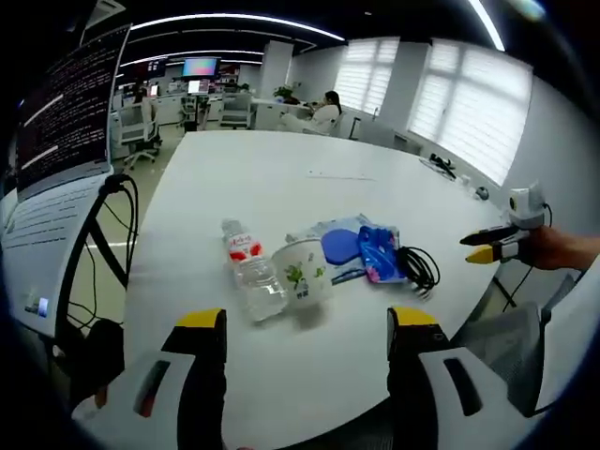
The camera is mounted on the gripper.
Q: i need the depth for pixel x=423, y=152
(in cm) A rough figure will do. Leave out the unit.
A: 241
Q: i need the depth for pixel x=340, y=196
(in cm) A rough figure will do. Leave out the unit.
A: 55
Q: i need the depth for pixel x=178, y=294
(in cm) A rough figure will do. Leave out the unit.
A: 23
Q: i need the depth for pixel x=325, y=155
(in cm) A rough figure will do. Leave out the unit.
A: 84
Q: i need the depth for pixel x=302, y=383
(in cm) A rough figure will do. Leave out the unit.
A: 18
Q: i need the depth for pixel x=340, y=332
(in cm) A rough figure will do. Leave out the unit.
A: 24
